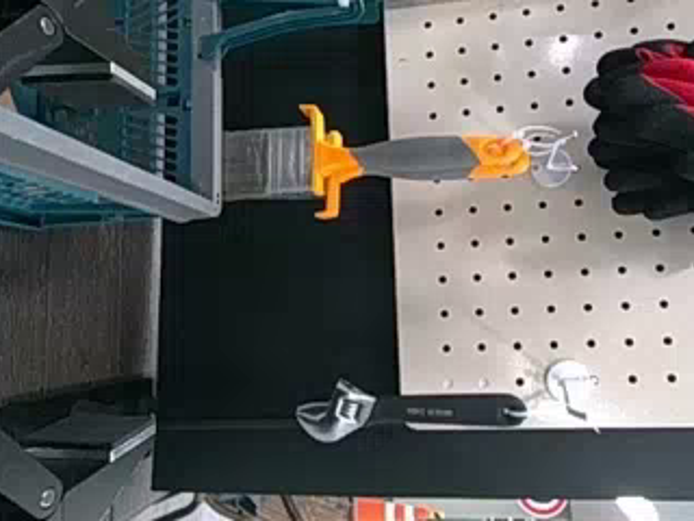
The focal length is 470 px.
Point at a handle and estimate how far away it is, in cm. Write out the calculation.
Position in the image: (432, 409)
Edge pixels: (374, 410), (525, 410)
Size in the image = 525 - 374 = 151 px
Actual size ~ 9.9 cm
Depth = focal length * actual size / size in the image = 470 * 9.9 / 151 = 30.8 cm
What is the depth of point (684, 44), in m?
0.31
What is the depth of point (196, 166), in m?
0.34
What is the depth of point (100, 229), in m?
0.45
